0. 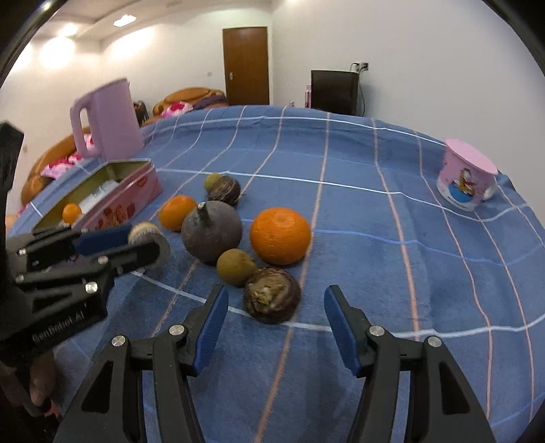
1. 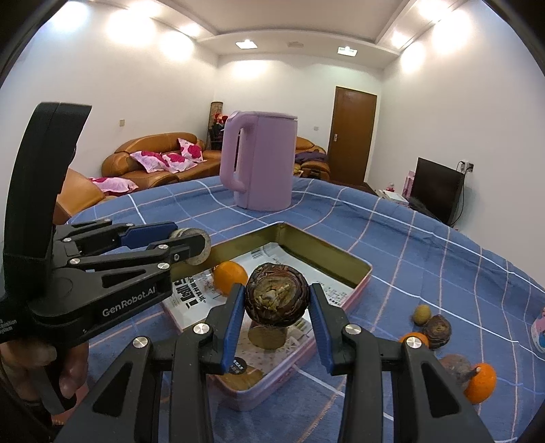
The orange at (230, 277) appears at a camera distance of 210 mm.
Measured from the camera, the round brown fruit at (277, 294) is 104 mm away.
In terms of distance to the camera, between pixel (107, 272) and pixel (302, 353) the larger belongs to pixel (302, 353).
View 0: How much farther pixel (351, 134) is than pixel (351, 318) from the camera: 240 mm.
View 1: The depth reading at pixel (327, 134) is 3785 mm.
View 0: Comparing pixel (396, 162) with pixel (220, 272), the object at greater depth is pixel (396, 162).
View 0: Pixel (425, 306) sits 119 mm from the camera.
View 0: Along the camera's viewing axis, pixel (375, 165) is 301 mm out.
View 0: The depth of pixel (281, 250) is 147 mm.
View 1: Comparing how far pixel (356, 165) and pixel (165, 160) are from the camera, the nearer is pixel (165, 160).
